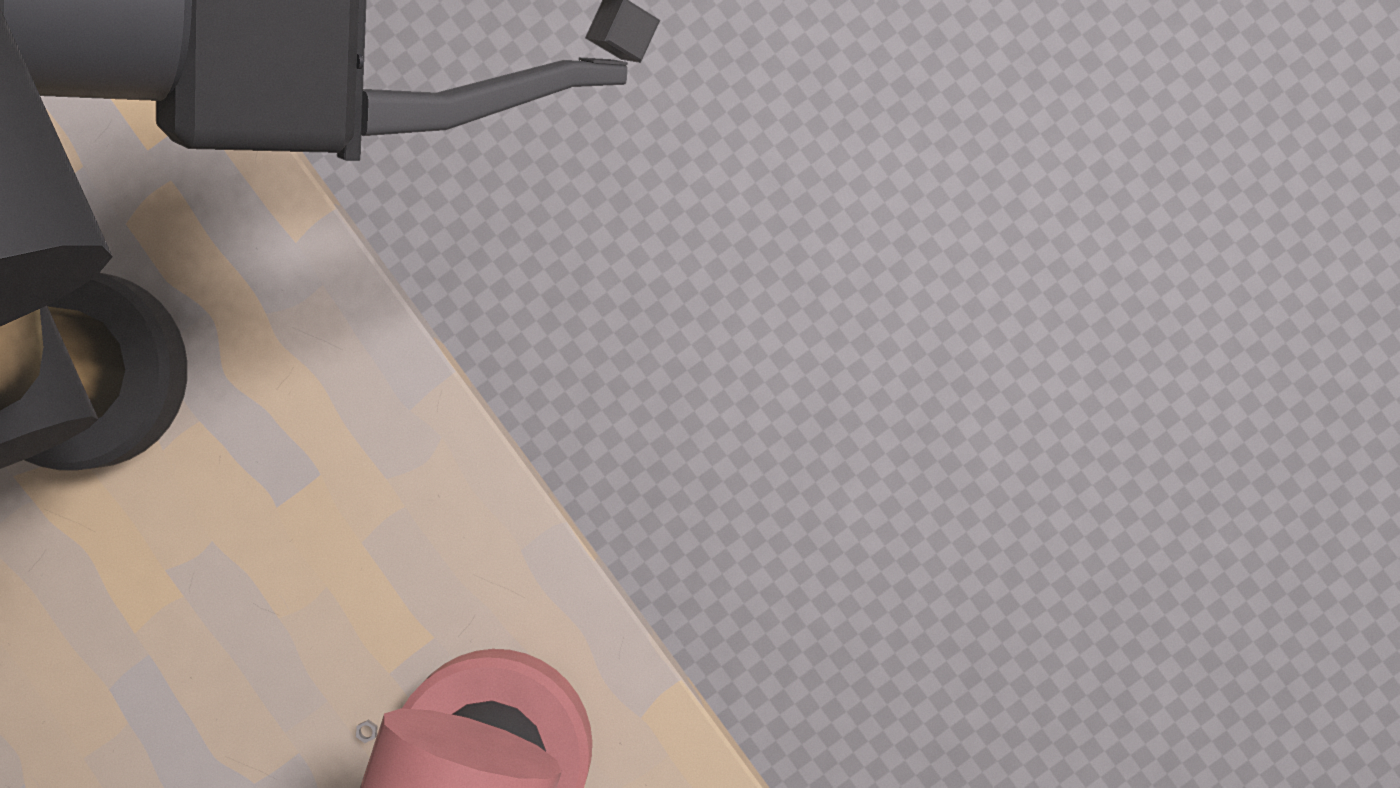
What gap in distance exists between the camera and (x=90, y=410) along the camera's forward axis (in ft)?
2.21

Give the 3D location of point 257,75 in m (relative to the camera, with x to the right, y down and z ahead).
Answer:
(-0.144, -0.104, 0.516)

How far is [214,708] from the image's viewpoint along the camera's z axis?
0.81 m

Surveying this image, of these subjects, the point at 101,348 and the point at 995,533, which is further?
the point at 995,533

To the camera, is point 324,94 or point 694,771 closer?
point 324,94

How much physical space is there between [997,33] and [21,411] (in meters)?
1.21

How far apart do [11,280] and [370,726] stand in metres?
0.45

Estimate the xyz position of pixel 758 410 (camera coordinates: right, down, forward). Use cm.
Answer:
(6.0, 1.7, 162.9)

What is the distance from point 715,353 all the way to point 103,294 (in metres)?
0.91

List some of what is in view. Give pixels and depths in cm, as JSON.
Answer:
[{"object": "nut", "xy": [362, 736], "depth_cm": 80.3}]

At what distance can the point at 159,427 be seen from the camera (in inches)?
30.95

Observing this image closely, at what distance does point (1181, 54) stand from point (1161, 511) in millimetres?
470

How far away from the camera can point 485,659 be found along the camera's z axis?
0.77 meters

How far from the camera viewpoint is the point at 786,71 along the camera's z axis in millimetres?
1629

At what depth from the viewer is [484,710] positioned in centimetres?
74.6

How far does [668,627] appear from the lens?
162.9 cm

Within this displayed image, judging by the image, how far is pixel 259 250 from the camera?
2.643 feet
